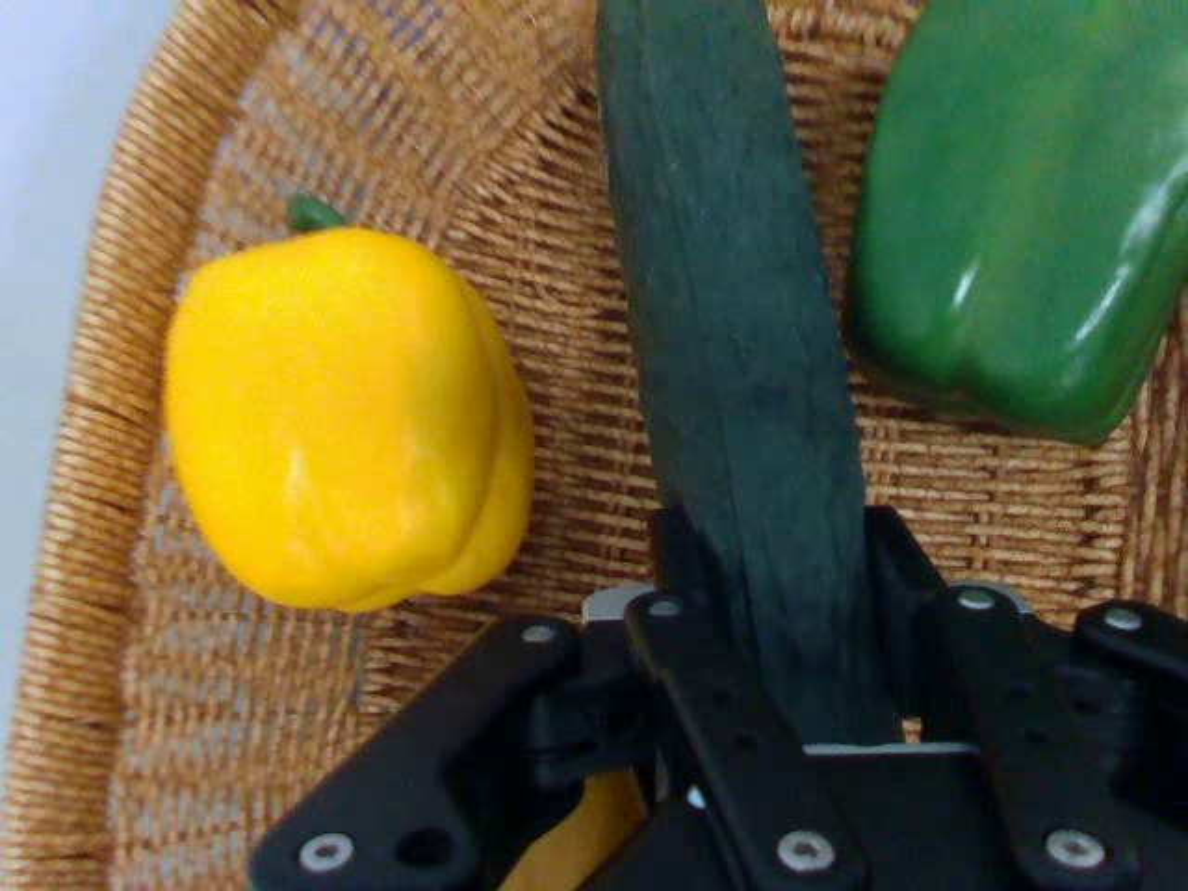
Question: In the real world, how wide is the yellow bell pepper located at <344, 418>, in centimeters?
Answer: 7.5 cm.

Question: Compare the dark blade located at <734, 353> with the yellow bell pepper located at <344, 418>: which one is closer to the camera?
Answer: The dark blade.

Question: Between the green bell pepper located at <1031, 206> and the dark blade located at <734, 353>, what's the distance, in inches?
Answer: 2.4 in.

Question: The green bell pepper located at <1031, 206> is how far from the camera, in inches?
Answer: 7.6 in.

